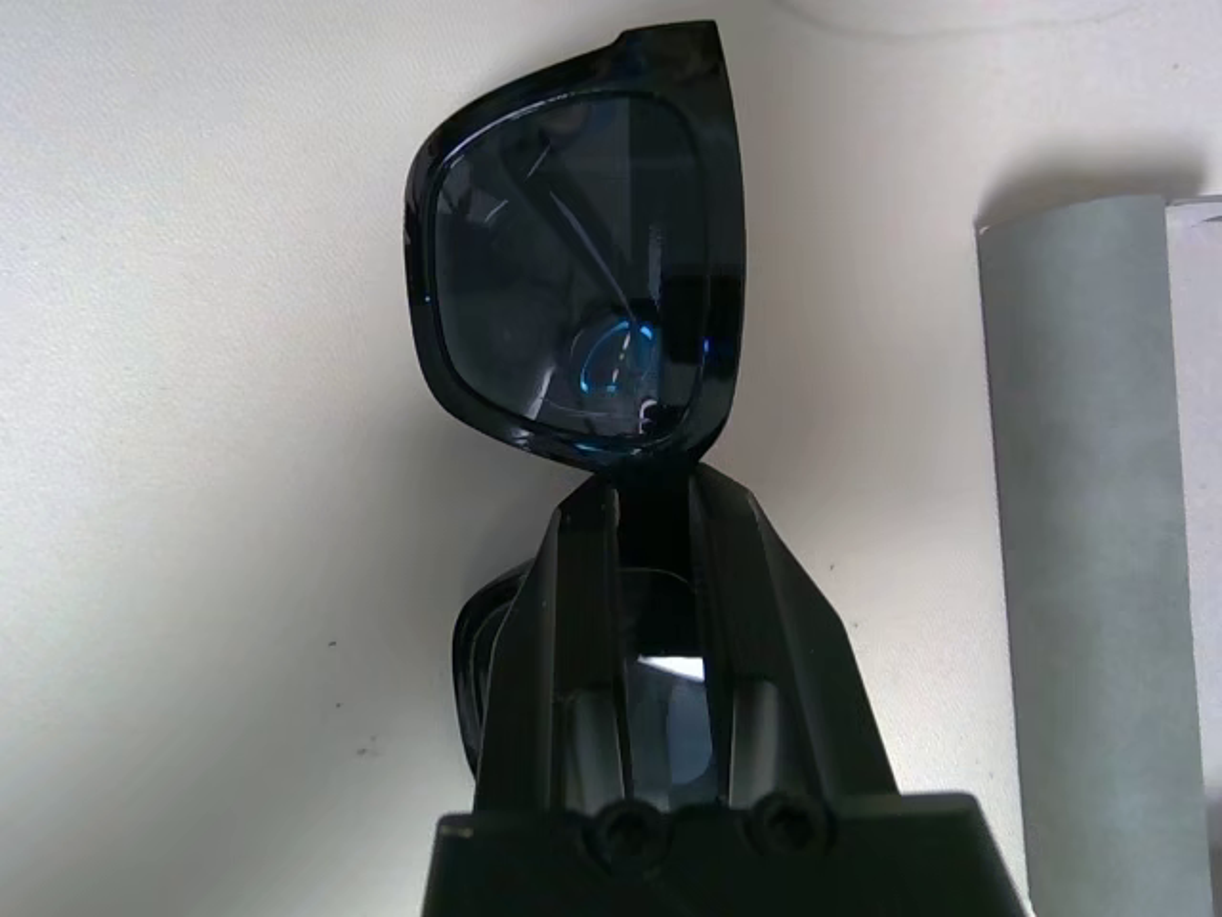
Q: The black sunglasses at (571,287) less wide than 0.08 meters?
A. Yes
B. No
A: A
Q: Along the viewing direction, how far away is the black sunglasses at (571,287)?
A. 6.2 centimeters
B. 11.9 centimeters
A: B
